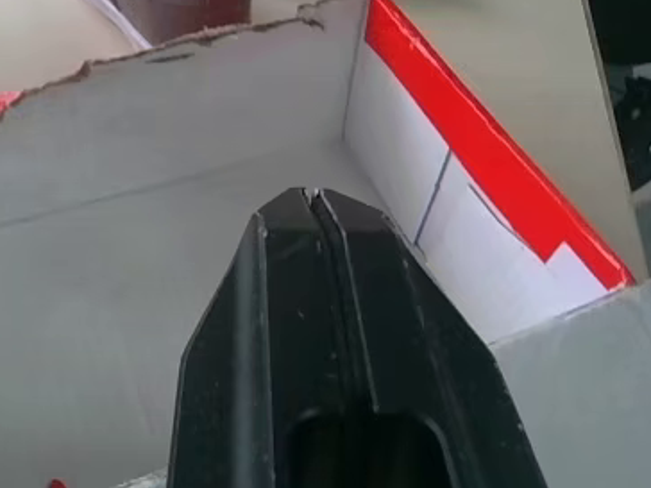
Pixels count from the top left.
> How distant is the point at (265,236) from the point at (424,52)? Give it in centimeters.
Close to 17.8 cm.
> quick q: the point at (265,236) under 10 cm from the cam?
yes
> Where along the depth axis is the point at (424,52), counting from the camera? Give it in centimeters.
Around 23.7 cm.
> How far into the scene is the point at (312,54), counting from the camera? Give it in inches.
10.3 in.
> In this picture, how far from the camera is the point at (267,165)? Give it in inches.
Roughly 11.7 in from the viewpoint.
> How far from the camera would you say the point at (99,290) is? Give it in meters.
About 0.251 m.
